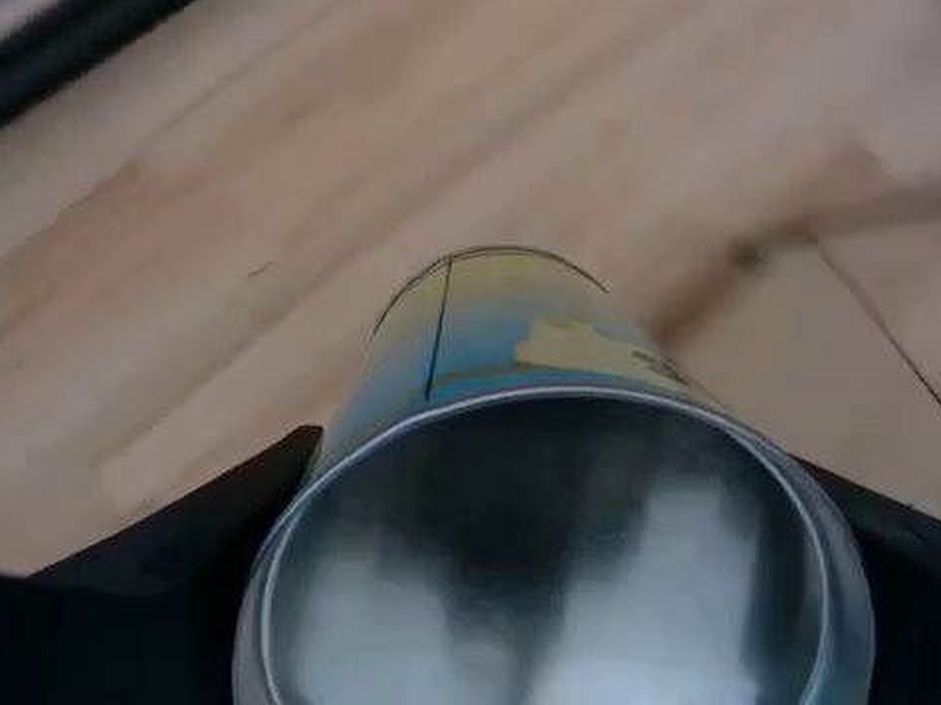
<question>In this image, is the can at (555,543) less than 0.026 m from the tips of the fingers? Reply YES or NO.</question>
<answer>YES.</answer>
